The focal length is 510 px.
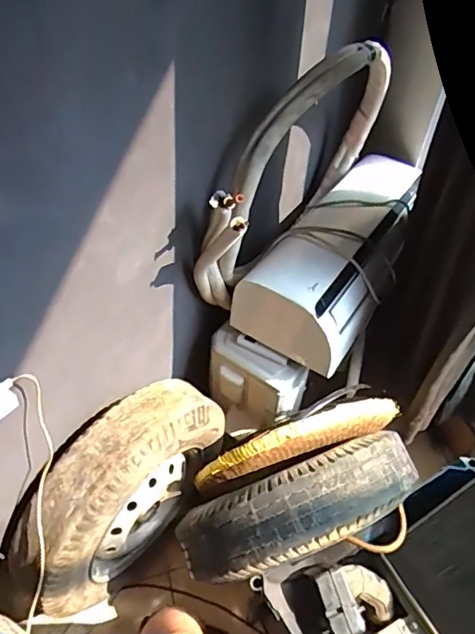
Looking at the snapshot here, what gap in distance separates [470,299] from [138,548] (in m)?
1.011

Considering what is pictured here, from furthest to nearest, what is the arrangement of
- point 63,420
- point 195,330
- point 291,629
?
point 195,330 → point 291,629 → point 63,420

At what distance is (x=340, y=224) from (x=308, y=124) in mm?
335

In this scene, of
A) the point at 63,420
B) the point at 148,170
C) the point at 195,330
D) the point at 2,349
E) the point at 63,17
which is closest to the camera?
the point at 63,17

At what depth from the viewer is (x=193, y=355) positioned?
55.47 inches

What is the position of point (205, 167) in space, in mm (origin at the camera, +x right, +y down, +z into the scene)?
(-66, -311, 1057)

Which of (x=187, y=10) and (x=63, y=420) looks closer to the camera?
(x=187, y=10)

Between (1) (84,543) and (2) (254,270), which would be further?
(2) (254,270)

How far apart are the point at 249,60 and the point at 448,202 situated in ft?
1.808

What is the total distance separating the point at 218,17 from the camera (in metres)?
0.841

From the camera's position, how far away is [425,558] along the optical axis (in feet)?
4.008

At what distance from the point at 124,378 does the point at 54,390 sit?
240 mm

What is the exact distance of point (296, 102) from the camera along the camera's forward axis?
3.402 ft

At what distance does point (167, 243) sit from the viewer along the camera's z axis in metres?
1.065

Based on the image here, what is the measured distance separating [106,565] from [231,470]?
1.276 ft

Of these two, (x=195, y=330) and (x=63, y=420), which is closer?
(x=63, y=420)

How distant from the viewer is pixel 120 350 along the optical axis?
112.1cm

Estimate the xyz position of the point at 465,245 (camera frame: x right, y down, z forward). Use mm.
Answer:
(504, -157, 1117)

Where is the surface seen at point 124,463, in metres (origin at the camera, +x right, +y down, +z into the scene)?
(-0.218, 0.282, 0.973)

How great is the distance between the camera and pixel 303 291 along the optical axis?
1191 mm

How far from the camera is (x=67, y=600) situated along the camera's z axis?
1047 millimetres

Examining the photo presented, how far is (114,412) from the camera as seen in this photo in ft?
3.445

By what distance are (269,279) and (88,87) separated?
64.7cm
